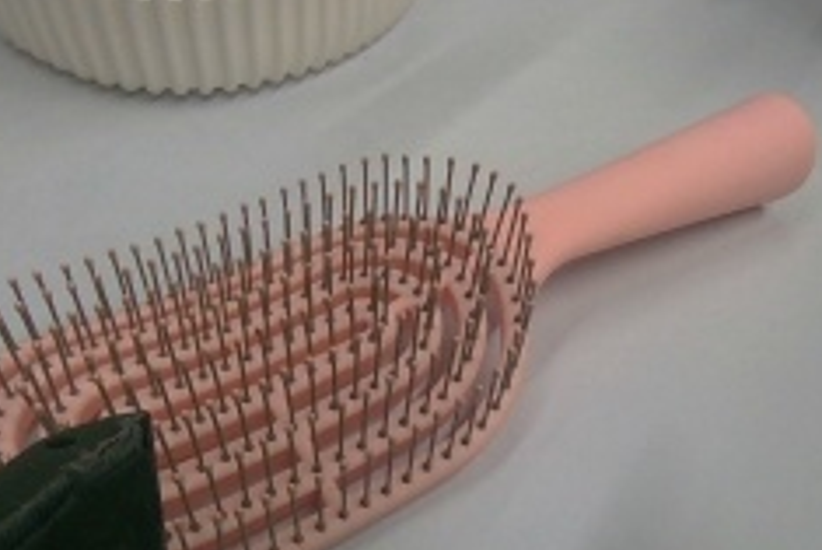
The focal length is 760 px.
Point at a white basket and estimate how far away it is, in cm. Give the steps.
Pixel: (183, 29)
Opposite edges: (5, 31), (383, 31)
Apparent span = 383 - 5 = 378 px
Physical span ≈ 11.1 cm
Depth = focal length · physical span / apparent span = 760 · 11.1 / 378 = 22.3 cm
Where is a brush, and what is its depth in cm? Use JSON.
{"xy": [309, 327], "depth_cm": 16.4}
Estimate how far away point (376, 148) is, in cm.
22.6
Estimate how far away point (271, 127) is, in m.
0.225
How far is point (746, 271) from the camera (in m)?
0.215
